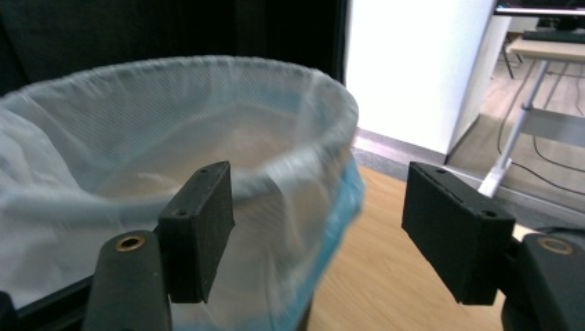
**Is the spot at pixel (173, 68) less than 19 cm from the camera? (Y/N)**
N

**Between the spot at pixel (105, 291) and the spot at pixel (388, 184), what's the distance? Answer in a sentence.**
I get 57.4 cm.

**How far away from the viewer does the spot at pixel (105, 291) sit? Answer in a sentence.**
That's 5.2 cm.

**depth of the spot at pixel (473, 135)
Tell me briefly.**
Roughly 207.6 cm.

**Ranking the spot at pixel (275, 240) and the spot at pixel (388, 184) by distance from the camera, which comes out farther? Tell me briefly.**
Farther: the spot at pixel (388, 184)

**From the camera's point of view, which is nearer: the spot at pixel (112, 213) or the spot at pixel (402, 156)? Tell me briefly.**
The spot at pixel (112, 213).

